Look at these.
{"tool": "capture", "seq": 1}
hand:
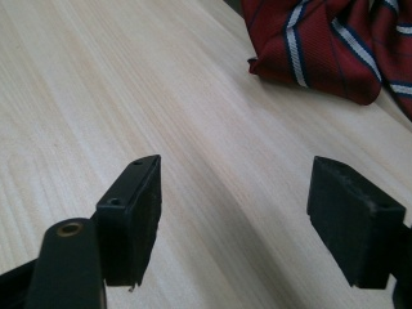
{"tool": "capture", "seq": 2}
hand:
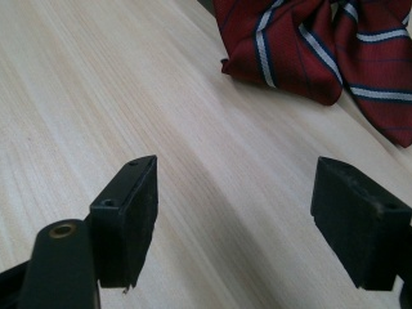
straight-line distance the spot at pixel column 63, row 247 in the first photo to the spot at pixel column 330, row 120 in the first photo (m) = 0.14
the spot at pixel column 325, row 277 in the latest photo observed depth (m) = 0.13
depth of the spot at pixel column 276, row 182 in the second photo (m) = 0.15
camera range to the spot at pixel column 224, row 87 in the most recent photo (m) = 0.17
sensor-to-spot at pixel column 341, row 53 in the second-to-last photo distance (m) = 0.14
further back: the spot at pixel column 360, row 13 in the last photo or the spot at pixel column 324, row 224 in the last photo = spot at pixel column 360, row 13 in the last photo
